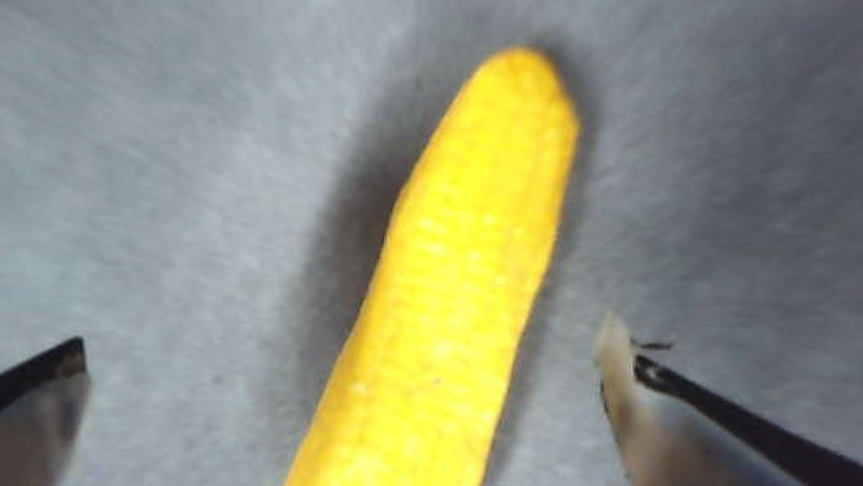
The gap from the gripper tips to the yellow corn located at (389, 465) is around 3.8 cm.
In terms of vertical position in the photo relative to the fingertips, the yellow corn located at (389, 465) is further down.
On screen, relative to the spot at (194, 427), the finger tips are higher.
